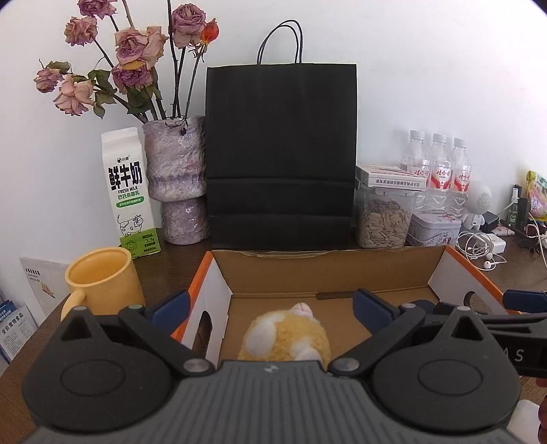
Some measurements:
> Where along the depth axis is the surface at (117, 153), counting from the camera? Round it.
14 inches
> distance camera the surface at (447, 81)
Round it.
17 inches
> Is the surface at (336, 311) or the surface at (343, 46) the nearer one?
The surface at (336, 311)
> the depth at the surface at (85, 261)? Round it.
11 inches
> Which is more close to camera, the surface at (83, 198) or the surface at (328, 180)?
The surface at (328, 180)
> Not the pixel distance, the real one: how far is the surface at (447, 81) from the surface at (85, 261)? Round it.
31 inches
